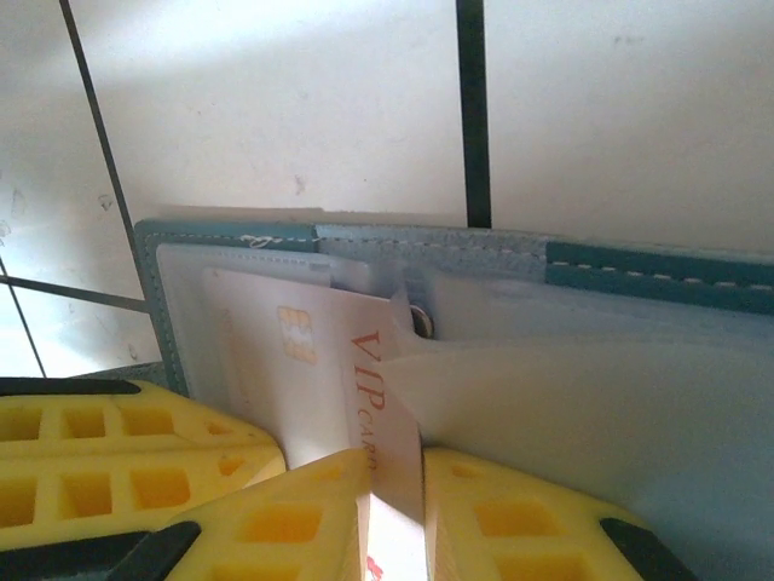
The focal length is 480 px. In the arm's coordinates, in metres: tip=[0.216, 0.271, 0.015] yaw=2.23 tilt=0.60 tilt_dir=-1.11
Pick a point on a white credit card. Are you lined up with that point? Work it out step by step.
White credit card: pixel (304, 387)
Going straight down, the gripper lands at: (397, 472)
Offset right in the image ~ -0.020 m
Offset up in the image ~ 0.013 m
Image right, in the arm's axes = (cos(yaw), sin(yaw)) = (cos(2.23), sin(2.23)) = (-0.612, 0.790)
Image up, in the arm's axes = (-sin(yaw), cos(yaw)) = (-0.790, -0.612)
Move = offset right * image right + offset up * image up = -0.020 * (-0.612, 0.790) + 0.013 * (-0.790, -0.612) = (0.002, -0.024) m
Goal = tip + move = (0.216, 0.271) + (0.002, -0.024) = (0.218, 0.247) m
Length of the move = sqrt(0.002**2 + (-0.024)**2) = 0.024 m
Lined up (within 0.02 m)? 0.024 >= 0.02, so no
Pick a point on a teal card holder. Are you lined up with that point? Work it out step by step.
Teal card holder: pixel (653, 270)
Going straight down, the gripper lands at: (397, 472)
Offset right in the image ~ 0.038 m
Offset up in the image ~ 0.045 m
Image right, in the arm's axes = (cos(yaw), sin(yaw)) = (cos(2.23), sin(2.23)) = (-0.612, 0.790)
Image up, in the arm's axes = (-sin(yaw), cos(yaw)) = (-0.790, -0.612)
Move = offset right * image right + offset up * image up = 0.038 * (-0.612, 0.790) + 0.045 * (-0.790, -0.612) = (-0.059, 0.002) m
Goal = tip + move = (0.216, 0.271) + (-0.059, 0.002) = (0.157, 0.273) m
Length of the move = sqrt((-0.059)**2 + 0.002**2) = 0.059 m
Lined up (within 0.02 m)? 0.059 >= 0.02, so no
